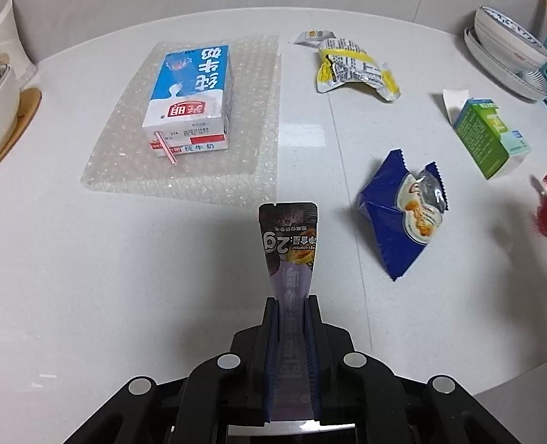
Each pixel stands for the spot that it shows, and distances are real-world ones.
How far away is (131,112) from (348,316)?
29.0 cm

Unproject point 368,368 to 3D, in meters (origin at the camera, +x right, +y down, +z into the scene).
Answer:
(0.026, 0.039, 0.067)

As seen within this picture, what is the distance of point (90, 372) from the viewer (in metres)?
0.162

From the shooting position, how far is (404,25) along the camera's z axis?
0.376 meters

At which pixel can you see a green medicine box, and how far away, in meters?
(491, 139), 0.208 meters

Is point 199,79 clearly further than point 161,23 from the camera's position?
No

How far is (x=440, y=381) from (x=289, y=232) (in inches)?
3.46

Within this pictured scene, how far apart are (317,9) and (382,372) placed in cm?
51.1

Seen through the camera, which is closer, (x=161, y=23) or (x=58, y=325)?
(x=58, y=325)

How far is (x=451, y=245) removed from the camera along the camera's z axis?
203mm

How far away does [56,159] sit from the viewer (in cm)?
24.9

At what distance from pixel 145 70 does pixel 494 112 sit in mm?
407

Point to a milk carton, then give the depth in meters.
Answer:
[190,101], 0.206 meters

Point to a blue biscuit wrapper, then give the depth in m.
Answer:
[404, 218], 0.171 m

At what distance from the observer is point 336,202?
219 millimetres

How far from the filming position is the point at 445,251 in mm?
201

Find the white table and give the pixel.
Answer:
[59,283]

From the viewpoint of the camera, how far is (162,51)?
1.059 feet

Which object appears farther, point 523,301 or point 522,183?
point 522,183

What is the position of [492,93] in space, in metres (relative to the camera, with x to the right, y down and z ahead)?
(0.324, -0.203, 0.307)

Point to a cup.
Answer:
(5, 45)

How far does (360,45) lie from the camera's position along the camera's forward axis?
328mm

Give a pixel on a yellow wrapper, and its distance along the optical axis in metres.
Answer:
(351, 66), 0.261 metres
